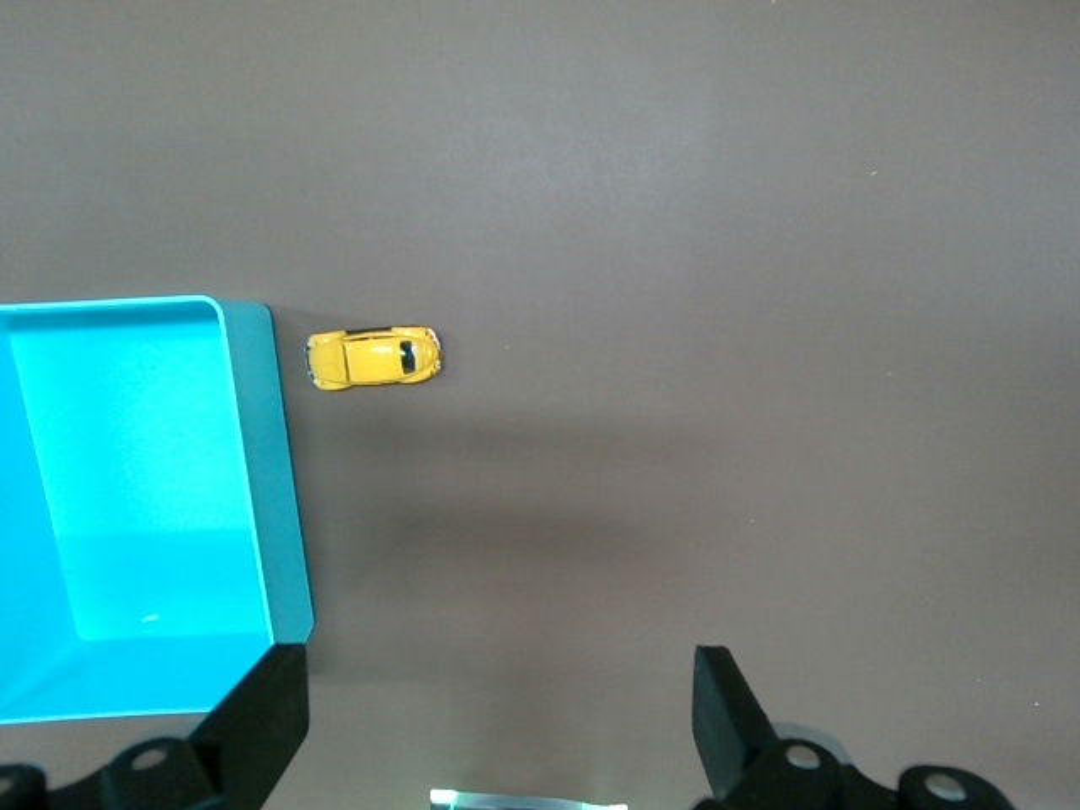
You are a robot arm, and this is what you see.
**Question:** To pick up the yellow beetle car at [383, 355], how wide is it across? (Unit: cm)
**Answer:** 4.4cm

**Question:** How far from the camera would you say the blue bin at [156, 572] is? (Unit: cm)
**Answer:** 59.5cm

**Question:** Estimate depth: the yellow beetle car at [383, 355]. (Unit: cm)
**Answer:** 52.2cm

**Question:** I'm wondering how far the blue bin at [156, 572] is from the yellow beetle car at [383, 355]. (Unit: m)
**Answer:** 0.307m

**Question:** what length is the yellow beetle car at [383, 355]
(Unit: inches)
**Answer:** 4.3in

